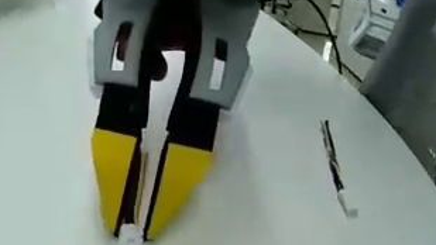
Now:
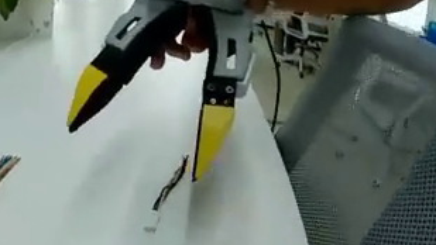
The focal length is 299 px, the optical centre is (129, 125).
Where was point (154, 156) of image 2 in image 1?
[290, 124]
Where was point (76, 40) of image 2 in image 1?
[80, 5]
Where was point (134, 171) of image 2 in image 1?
[286, 144]
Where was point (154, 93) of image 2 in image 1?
hidden
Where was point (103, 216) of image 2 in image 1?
[301, 208]
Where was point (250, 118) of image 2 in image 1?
[331, 75]
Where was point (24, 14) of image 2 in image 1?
out of view
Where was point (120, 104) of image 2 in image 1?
hidden
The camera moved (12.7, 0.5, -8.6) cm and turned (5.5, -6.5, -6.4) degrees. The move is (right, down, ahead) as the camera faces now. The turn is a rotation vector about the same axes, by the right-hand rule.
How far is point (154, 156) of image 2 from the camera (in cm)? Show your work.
Match in image 1: (290, 124)
Lens distortion: too large to triangulate
Estimated depth ≈ 28.2 cm
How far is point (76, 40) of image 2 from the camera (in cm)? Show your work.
Match in image 1: (80, 5)
Lens distortion: too large to triangulate
Estimated depth ≈ 68.0 cm
